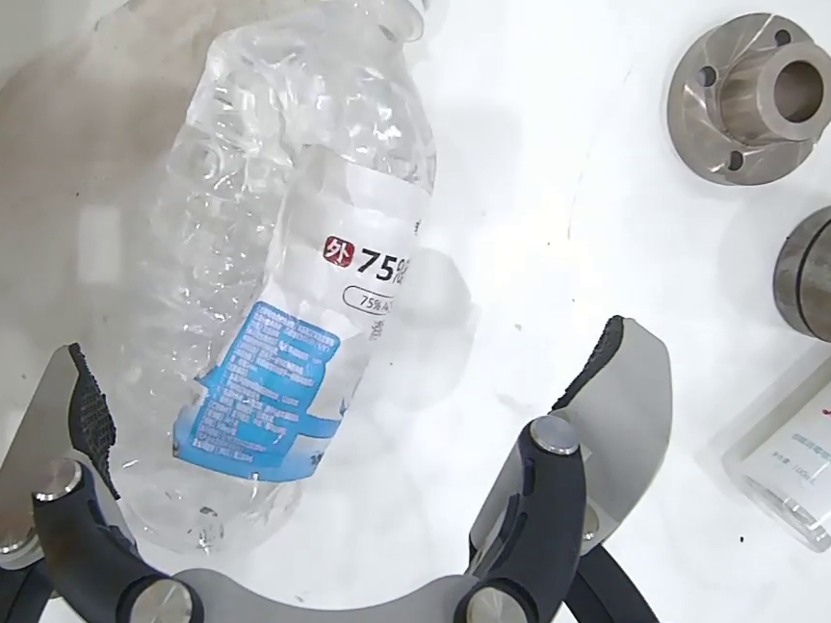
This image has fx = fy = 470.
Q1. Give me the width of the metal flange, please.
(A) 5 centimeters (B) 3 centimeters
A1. (A)

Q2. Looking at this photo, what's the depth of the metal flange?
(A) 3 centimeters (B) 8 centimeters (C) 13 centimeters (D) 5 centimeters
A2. (C)

